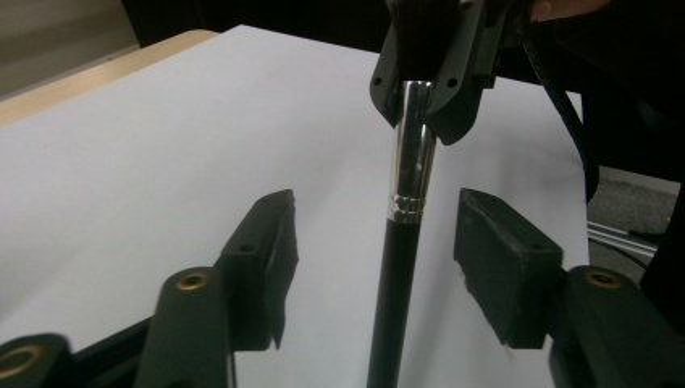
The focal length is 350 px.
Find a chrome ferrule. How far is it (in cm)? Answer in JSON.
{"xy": [414, 147], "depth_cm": 11.0}
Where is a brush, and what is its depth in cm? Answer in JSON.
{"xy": [424, 18], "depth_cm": 10.9}
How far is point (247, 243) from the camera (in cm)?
7.4
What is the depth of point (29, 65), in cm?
127.5
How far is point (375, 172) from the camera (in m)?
0.299
